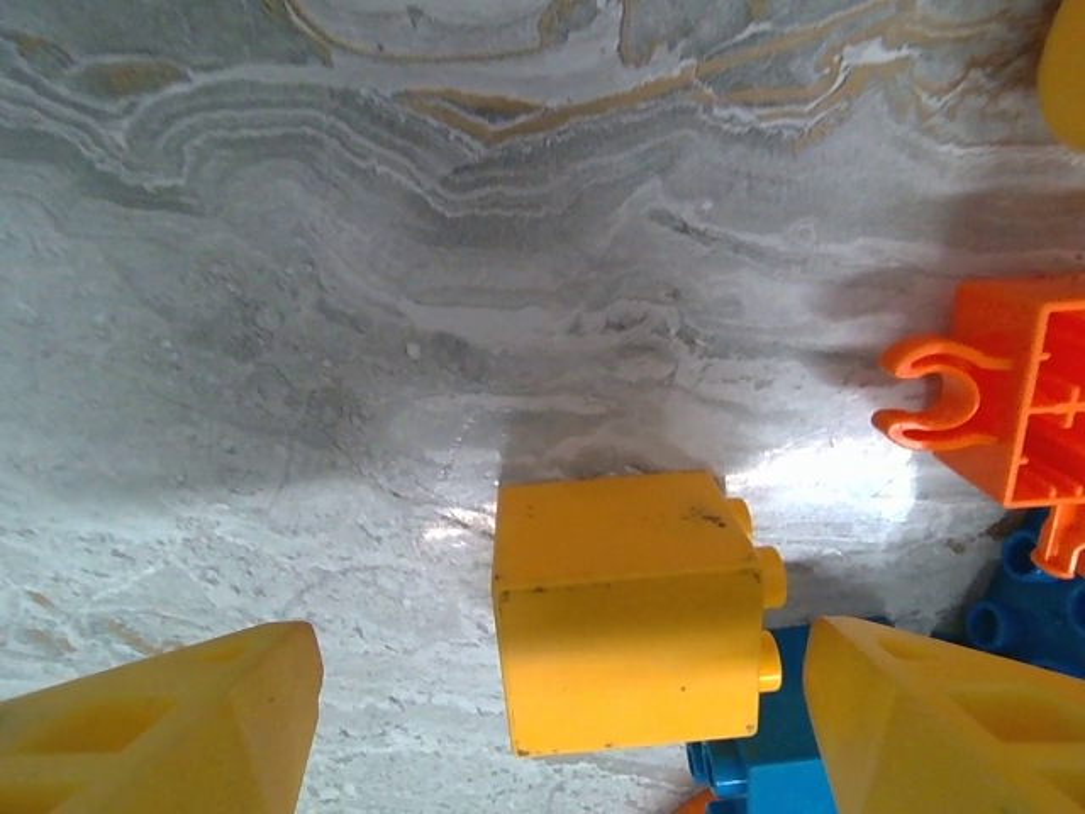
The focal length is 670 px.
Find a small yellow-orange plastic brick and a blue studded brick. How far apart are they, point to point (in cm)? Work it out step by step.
Small yellow-orange plastic brick: pixel (624, 607), depth ≈ 9.4 cm
Blue studded brick: pixel (1034, 611), depth ≈ 11.9 cm
Difference across the image ≈ 7.8 cm
Depth difference = 11.9 − 9.4 = 2.5 cm
Straight-line distance = √(difference across the image² + depth difference²) = √(7.8² + 2.5²) = 8.2 cm
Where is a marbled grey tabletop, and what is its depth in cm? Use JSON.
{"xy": [339, 255], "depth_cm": 10.6}
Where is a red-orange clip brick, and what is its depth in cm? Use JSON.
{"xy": [1001, 407], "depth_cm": 9.6}
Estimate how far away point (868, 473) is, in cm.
12.3
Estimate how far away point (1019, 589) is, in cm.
12.4
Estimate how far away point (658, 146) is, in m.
0.103
